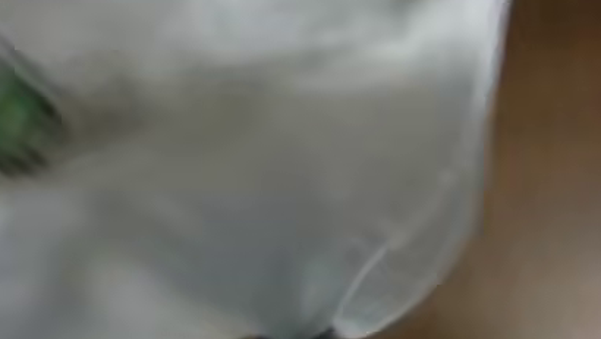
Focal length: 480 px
How far away does the spot at (433, 47) sit from the point where this was shot? (in cm)
35
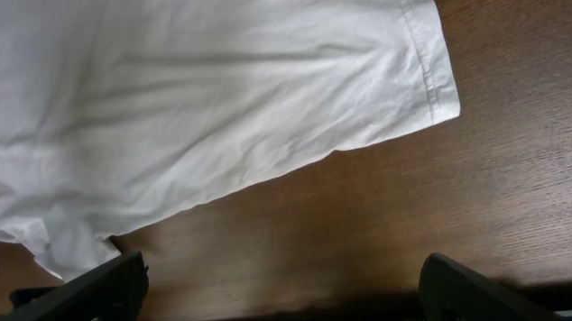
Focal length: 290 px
How far away does the spot at (91, 15) sit from the point where this was shot? (in cm)
29
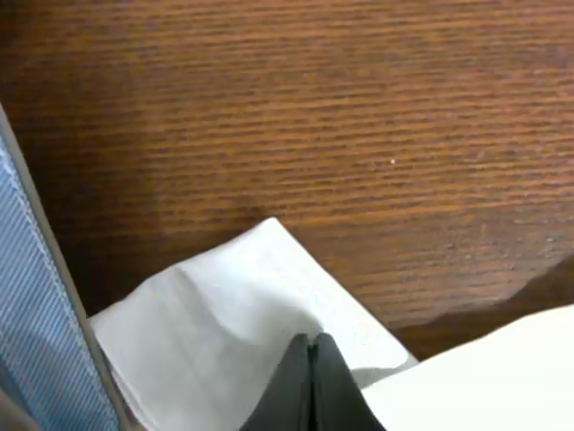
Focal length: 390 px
How far away does the spot at (177, 113) sit from the point where this was shot? (in cm)
11
